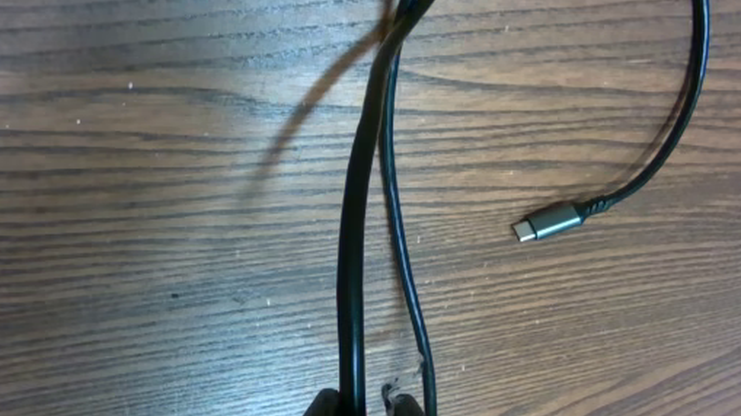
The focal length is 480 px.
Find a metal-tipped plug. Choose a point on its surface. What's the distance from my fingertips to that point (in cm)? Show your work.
Where the fingertips would meet: at (367, 415), depth: about 9.5 cm
Metal-tipped plug: at (553, 218), depth: about 20.9 cm
Forward = object depth - fingertip depth = 20.9 - 9.5 = 11.4 cm
Right of the fingertips: about 8.1 cm
Down from the fingertips: about -4.7 cm
Distance = sqrt(forward^2 + right^2 + down^2) = sqrt(11.4^2 + 8.1^2 + (-4.7)^2) = 14.8 cm
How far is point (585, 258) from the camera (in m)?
0.23
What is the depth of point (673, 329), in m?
0.26
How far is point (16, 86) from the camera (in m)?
0.14
